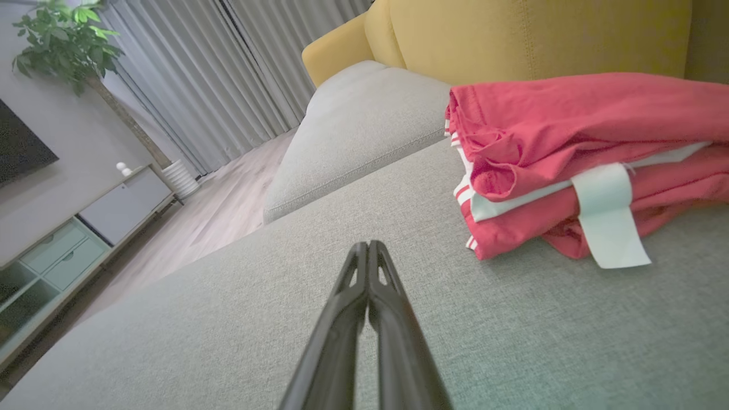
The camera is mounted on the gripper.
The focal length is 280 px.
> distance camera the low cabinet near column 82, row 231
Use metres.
1.83m
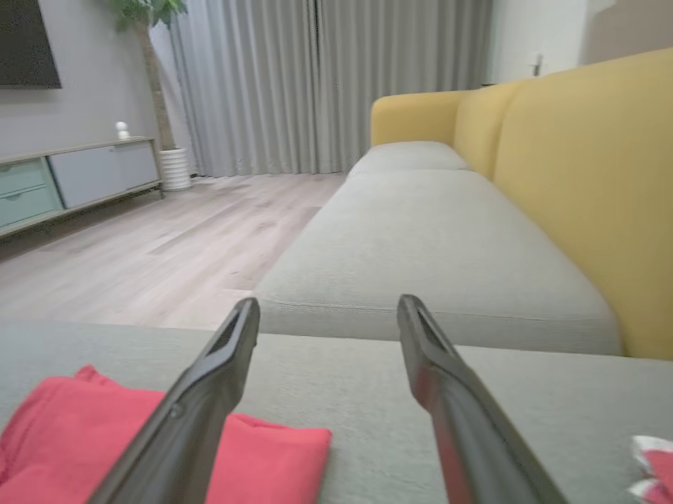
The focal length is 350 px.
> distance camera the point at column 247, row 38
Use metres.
3.34m
